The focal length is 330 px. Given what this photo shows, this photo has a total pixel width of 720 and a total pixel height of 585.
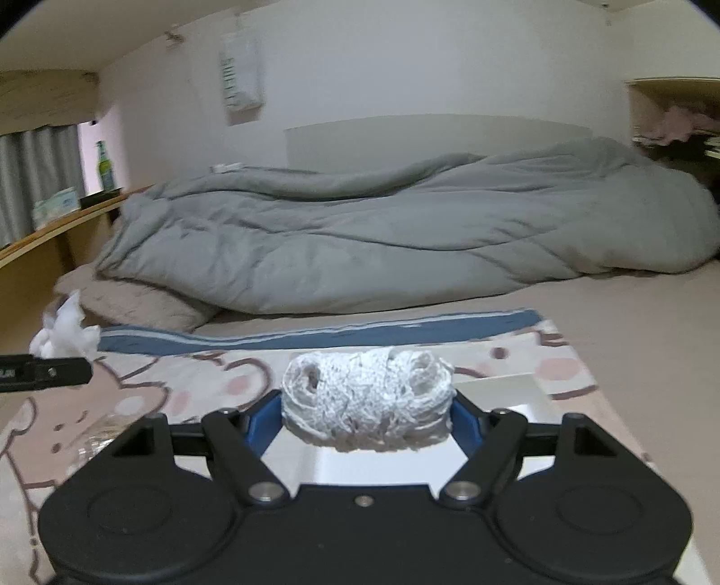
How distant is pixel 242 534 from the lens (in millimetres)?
43

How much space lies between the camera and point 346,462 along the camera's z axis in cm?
35.0

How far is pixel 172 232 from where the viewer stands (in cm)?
66.9

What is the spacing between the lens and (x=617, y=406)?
35.5 centimetres

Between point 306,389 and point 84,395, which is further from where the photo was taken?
point 84,395

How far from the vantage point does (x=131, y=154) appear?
1.04 meters

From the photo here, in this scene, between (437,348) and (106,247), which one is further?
(106,247)

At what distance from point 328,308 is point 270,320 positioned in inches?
5.37

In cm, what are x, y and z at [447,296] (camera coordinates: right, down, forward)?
(16.2, -3.2, 66.8)

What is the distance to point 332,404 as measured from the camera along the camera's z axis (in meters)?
0.12

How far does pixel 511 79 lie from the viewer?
36.47 inches

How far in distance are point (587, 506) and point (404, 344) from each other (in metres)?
0.49

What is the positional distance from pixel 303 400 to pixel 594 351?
0.53 meters

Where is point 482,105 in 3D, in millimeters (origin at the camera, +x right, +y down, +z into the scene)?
(413, -743, 987)

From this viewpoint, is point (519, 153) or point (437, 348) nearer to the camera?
point (437, 348)

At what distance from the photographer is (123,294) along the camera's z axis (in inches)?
23.96

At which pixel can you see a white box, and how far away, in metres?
[505,392], 0.381 metres

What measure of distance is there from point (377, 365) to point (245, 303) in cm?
62.7
